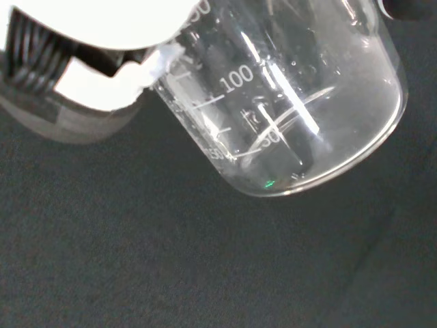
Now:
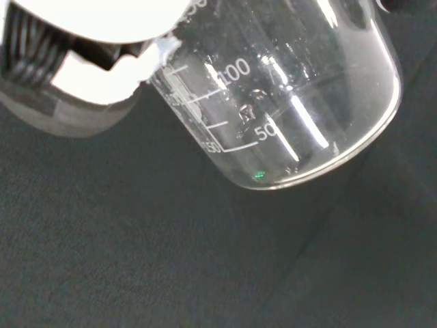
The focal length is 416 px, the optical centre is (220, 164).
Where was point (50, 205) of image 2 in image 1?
[74, 219]
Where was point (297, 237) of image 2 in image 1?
[353, 247]
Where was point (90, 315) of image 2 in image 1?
out of view
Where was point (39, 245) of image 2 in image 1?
[66, 262]
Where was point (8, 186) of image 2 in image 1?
[30, 202]
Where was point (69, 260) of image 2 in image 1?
[98, 277]
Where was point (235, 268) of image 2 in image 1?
[283, 284]
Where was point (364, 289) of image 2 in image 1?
out of view
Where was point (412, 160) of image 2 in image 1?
out of view
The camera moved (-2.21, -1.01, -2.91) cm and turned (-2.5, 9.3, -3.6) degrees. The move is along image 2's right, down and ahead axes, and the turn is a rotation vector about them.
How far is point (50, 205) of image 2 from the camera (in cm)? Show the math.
In image 1: (74, 219)
Lens distortion: small
Corrected for the turn = (74, 219) rotated by (2.5, -9.3, 3.6) degrees = (-9, 192)
Shift in x = -9 − 50 = -59 px
Pixels from centre = -9 − 220 = -229 px
Depth = (focal length × move right − pixels from centre × move ahead) ÷ shift = (416 × (-2.21) − (-229) × (-2.91)) ÷ (-59) = (-919.36 − 666.39) ÷ (-59) = -1585.75 ÷ (-59) = 26.9 cm
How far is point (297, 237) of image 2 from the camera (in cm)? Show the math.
In image 1: (353, 247)
Lens distortion: small
Corrected for the turn = (353, 247) rotated by (2.5, -9.3, 3.6) degrees = (276, 231)
Shift in x = 276 − 297 = -21 px
Pixels from centre = 276 − 220 = 56 px
Depth = (focal length × move right − pixels from centre × move ahead) ÷ shift = (416 × (-2.21) − 56 × (-2.91)) ÷ (-21) = (-919.36 − (-162.96)) ÷ (-21) = -756.4 ÷ (-21) = 36.0 cm
